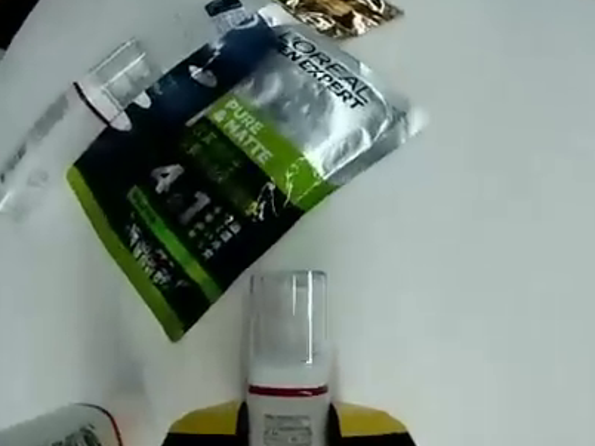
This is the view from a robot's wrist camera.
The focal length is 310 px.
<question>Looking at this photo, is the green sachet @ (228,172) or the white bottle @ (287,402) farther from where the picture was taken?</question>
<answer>the green sachet</answer>
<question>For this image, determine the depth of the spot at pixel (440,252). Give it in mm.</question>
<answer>~128mm</answer>
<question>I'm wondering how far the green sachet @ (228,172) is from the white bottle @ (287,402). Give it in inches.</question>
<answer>~3.8in</answer>
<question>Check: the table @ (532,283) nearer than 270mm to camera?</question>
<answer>yes</answer>
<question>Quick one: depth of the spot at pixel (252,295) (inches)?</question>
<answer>~4.1in</answer>
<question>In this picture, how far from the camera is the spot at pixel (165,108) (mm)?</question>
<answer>~145mm</answer>
